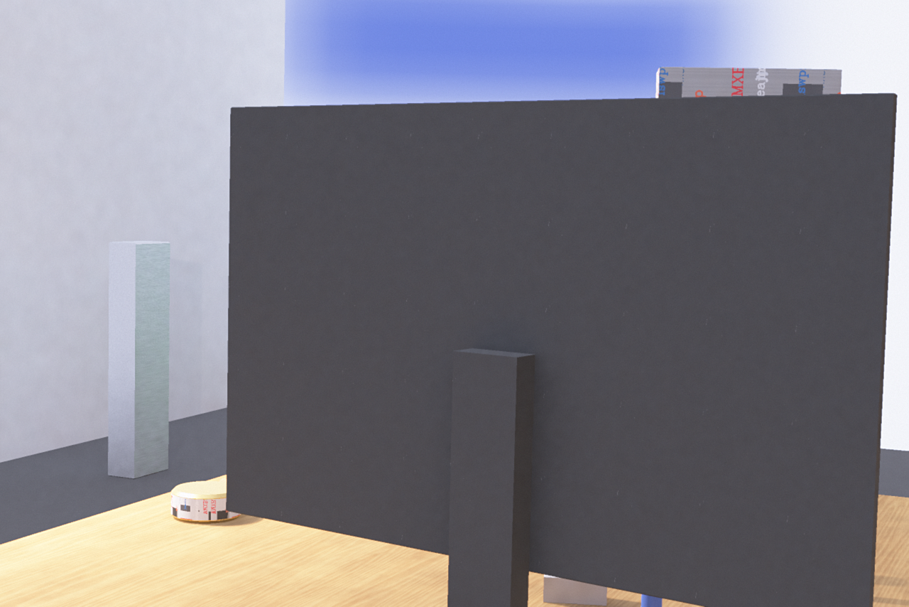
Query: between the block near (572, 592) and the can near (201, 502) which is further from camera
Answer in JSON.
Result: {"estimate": "can"}
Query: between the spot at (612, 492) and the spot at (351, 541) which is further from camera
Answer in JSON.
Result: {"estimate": "spot at (351, 541)"}
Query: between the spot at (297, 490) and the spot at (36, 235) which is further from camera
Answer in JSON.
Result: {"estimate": "spot at (36, 235)"}
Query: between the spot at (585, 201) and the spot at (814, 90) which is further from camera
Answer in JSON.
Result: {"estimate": "spot at (814, 90)"}
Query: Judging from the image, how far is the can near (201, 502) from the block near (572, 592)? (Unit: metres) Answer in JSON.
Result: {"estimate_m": 0.50}
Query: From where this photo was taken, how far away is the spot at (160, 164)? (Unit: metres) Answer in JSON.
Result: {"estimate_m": 5.79}
